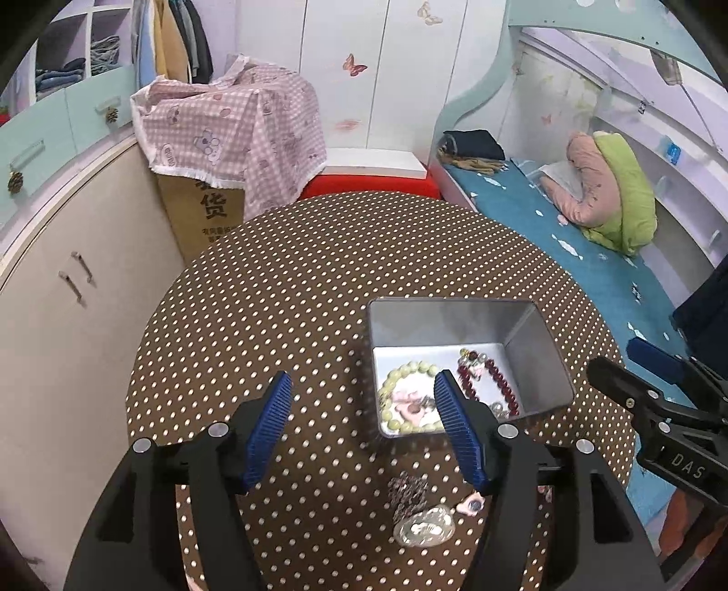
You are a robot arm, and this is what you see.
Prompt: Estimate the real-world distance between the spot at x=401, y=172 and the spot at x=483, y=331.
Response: approximately 1.263 m

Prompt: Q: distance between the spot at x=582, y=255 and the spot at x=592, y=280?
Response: approximately 0.168 m

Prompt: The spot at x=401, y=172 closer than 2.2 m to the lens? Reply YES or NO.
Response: YES

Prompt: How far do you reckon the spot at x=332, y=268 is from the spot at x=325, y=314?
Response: approximately 0.064 m

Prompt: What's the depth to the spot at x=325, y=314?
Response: approximately 0.268 m

